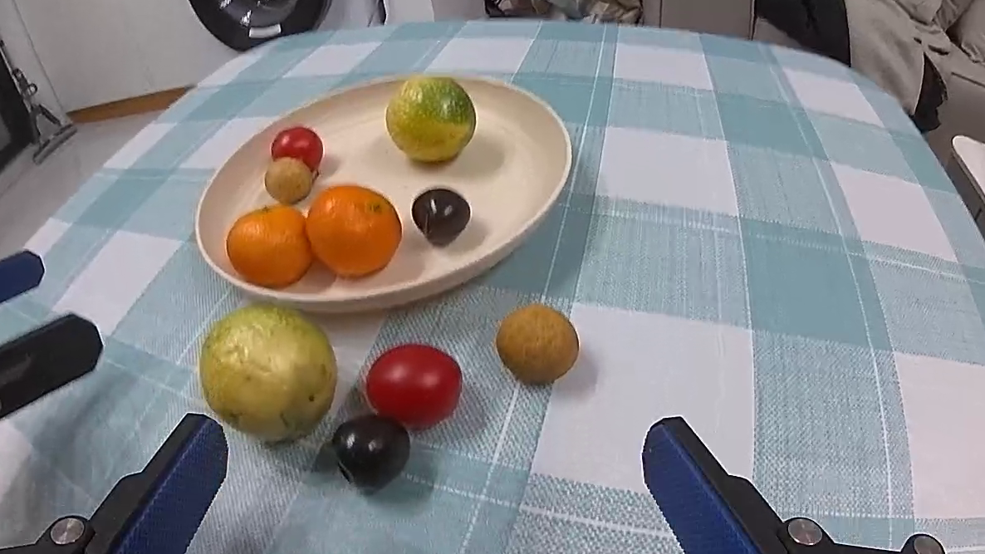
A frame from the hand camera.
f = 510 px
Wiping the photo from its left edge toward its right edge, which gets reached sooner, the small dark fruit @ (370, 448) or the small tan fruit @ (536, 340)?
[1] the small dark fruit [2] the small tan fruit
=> [1]
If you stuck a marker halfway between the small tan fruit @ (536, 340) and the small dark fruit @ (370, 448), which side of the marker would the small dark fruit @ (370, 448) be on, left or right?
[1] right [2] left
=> [2]
